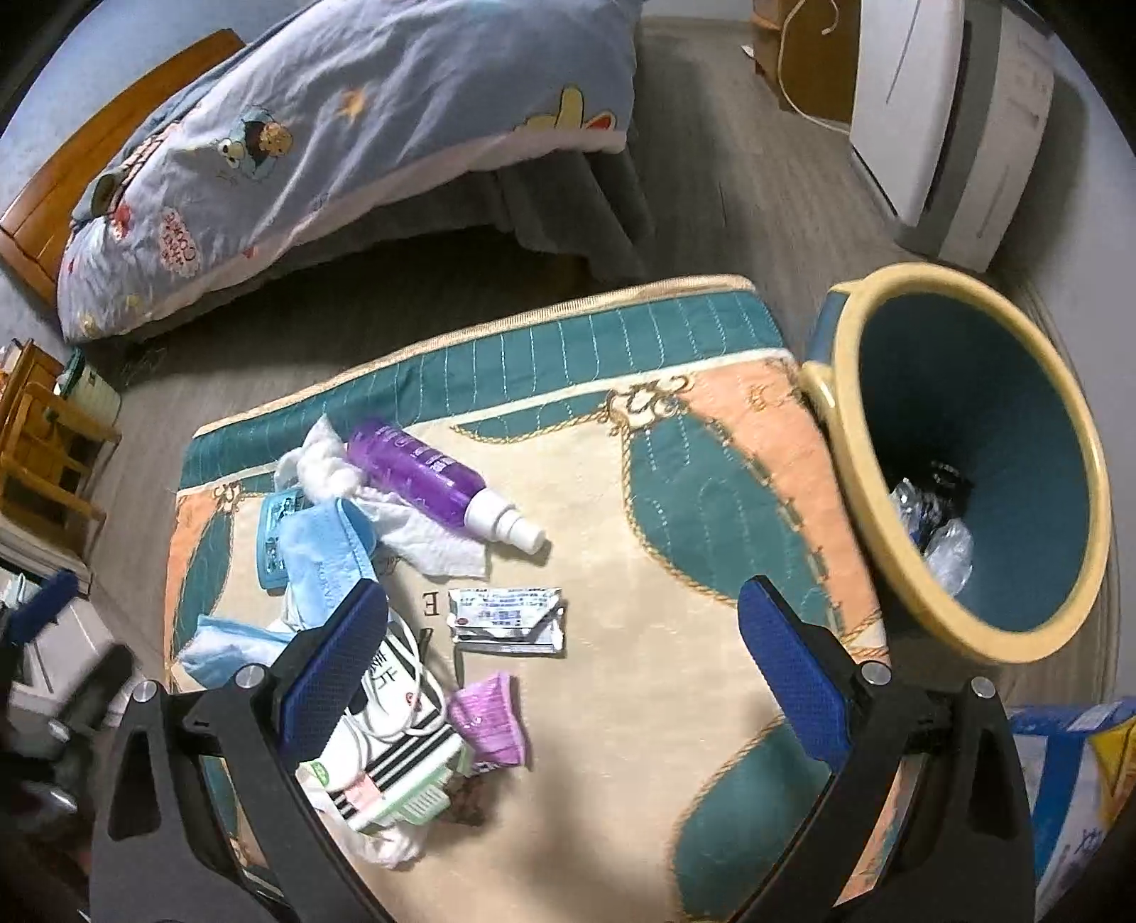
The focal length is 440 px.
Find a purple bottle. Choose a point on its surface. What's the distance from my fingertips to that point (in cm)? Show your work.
Where the fingertips would meet: pixel (565, 585), depth ≈ 12.9 cm
Purple bottle: pixel (400, 463), depth ≈ 22.2 cm
Ahead = object depth - fingertip depth = 22.2 - 12.9 = 9.3 cm
Right of the fingertips ≈ -8.7 cm
Down from the fingertips ≈ -3.8 cm
Distance = √(ahead² + right² + down²) = √(9.3² + (-8.7)² + (-3.8)²) = 13.3 cm
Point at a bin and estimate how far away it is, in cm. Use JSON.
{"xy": [921, 366], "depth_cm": 25.1}
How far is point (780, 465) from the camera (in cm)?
20.2
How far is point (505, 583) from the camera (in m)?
0.211
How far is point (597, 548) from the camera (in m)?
0.209
